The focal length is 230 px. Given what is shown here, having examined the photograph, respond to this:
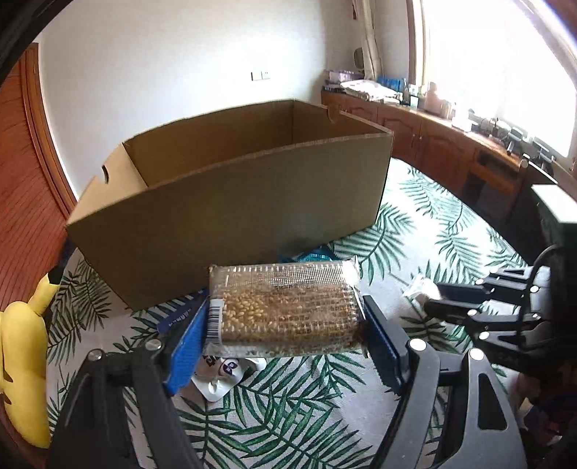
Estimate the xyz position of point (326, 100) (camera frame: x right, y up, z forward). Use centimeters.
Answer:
(36.1, 126.5, 182.5)

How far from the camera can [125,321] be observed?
17.7 cm

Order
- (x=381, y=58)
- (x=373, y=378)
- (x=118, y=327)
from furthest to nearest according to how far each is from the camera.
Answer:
(x=381, y=58) > (x=118, y=327) > (x=373, y=378)

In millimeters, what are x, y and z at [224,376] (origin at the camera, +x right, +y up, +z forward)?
(-49, -109, 142)

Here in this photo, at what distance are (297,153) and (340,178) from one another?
0.055 meters

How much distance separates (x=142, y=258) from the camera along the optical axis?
0.154m

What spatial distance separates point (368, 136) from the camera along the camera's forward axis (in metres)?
0.178

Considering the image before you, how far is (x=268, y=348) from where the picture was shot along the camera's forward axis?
0.303 ft

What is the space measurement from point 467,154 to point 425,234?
3.503 feet

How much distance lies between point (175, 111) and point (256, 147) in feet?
5.337

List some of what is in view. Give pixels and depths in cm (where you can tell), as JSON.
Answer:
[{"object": "plush", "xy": [22, 370]}, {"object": "grain bar", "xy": [288, 308], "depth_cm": 10.1}, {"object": "box", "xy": [230, 202], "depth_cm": 16.1}]

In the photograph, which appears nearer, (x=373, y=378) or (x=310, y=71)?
(x=373, y=378)

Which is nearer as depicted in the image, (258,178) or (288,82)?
(258,178)

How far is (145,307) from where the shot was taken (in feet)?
0.618

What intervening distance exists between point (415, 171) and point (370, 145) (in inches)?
10.86

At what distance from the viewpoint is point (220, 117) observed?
0.312m

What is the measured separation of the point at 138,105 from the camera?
4.146 ft

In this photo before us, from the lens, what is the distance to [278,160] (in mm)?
156
